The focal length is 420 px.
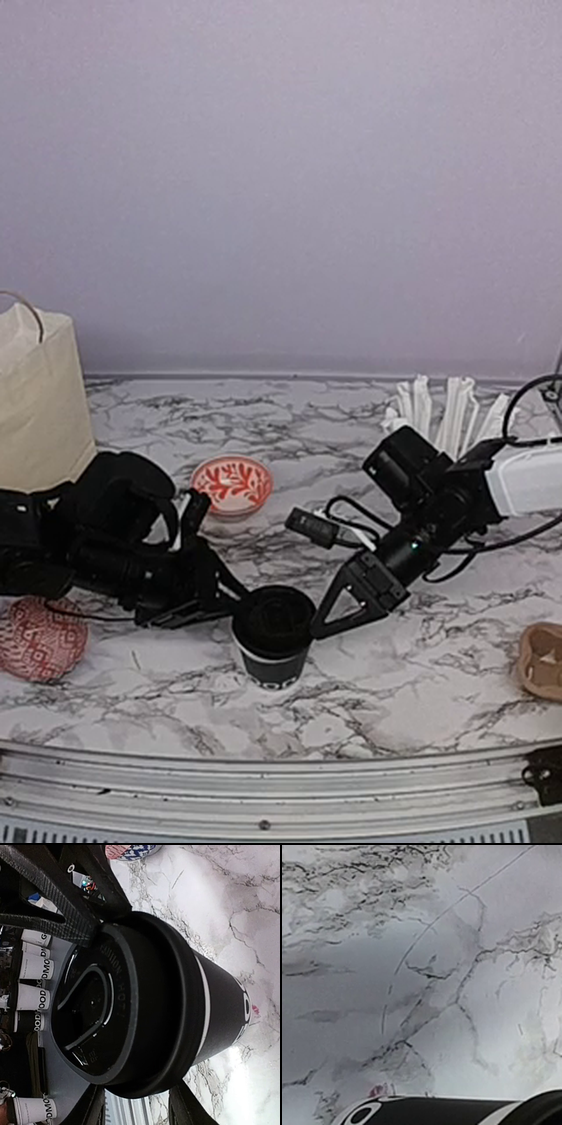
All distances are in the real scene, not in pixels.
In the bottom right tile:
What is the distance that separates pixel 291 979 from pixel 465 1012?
10.4 centimetres

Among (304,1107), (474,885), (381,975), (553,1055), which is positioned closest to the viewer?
(304,1107)

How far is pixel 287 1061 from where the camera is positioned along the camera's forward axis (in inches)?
6.91

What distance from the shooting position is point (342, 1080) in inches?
7.49

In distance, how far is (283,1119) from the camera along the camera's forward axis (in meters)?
0.171

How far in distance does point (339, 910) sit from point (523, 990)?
0.136 meters

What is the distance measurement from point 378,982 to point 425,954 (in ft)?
0.108

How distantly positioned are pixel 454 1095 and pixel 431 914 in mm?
102

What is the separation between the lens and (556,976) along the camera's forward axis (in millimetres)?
295

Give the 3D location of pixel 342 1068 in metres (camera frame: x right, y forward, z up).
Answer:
(-0.038, 0.190, -0.038)

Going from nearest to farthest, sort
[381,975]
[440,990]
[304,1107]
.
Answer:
[304,1107] < [381,975] < [440,990]

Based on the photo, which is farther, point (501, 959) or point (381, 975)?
point (501, 959)

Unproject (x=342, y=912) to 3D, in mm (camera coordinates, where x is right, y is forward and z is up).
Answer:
(-39, 196, 35)

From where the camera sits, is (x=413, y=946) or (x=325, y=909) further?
(x=413, y=946)

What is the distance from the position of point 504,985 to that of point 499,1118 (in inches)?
6.40

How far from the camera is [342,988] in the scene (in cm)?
19.4

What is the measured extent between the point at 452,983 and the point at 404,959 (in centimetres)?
3.4

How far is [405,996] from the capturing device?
0.215 metres

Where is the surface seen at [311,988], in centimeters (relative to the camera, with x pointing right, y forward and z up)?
(-5.0, 18.5, -0.1)

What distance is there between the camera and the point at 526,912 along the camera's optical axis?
0.278m

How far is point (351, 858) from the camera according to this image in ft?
0.659

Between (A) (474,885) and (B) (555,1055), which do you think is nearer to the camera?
(A) (474,885)

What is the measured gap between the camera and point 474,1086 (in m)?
0.240
